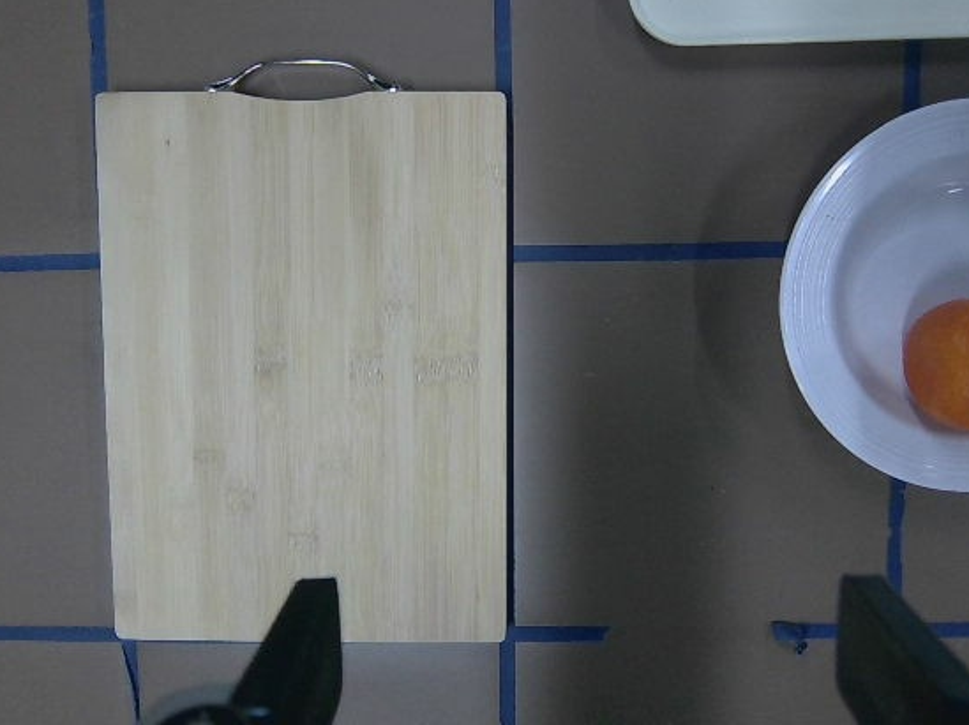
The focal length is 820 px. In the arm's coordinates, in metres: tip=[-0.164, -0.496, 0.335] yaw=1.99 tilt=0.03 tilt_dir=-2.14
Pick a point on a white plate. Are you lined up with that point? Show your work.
White plate: pixel (950, 205)
Going straight down, the gripper lands at: (549, 354)
Error right in the image ≈ 0.237 m
Error up in the image ≈ 0.087 m
Image right, in the arm's axes = (cos(yaw), sin(yaw)) = (cos(1.99), sin(1.99)) = (-0.407, 0.913)
Image up, in the arm's axes = (-sin(yaw), cos(yaw)) = (-0.913, -0.407)
Move = error right · image right + error up · image up = 0.237 · (-0.407, 0.913) + 0.087 · (-0.913, -0.407) = (-0.176, 0.181) m
New position = tip + move = (-0.164, -0.496) + (-0.176, 0.181) = (-0.340, -0.315) m
Distance to move = √((-0.176)² + 0.181²) = 0.252 m
Lined up (within 0.02 m)? 0.252 ≥ 0.02, so no
